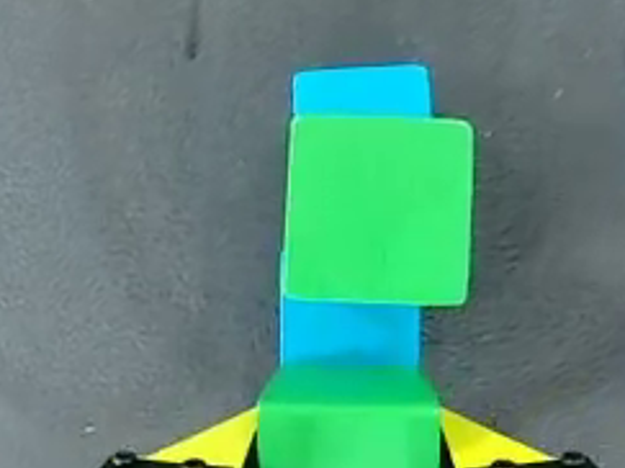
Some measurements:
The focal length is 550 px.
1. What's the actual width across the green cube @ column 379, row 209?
~2.9 cm
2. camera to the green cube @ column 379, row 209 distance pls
~8.6 cm
